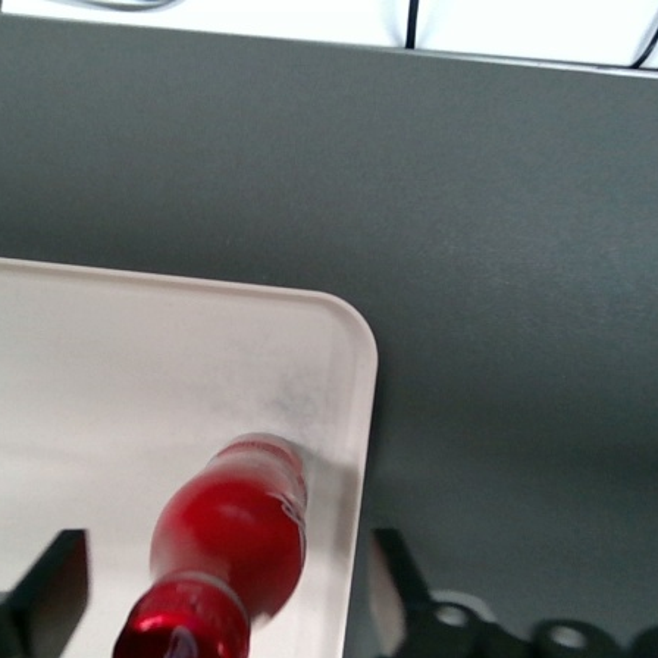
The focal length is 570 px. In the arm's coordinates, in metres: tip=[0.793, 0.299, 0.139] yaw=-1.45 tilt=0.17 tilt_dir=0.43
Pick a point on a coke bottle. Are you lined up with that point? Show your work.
Coke bottle: pixel (229, 567)
Spot straight below the gripper: (222, 547)
Error right in the image ~ 0.002 m
Error up in the image ~ -0.005 m
Image right, in the arm's axes = (cos(yaw), sin(yaw)) = (cos(-1.45), sin(-1.45)) = (0.121, -0.993)
Image up, in the arm's axes = (-sin(yaw), cos(yaw)) = (0.993, 0.121)
Move = error right * image right + error up * image up = 0.002 * (0.121, -0.993) + (-0.005) * (0.993, 0.121) = (-0.005, -0.003) m
Target = tip + move = (0.793, 0.299) + (-0.005, -0.003) = (0.788, 0.296) m
Distance to move = sqrt((-0.005)**2 + (-0.003)**2) = 0.006 m
Lined up (within 0.02 m)? 0.006 < 0.02, so yes
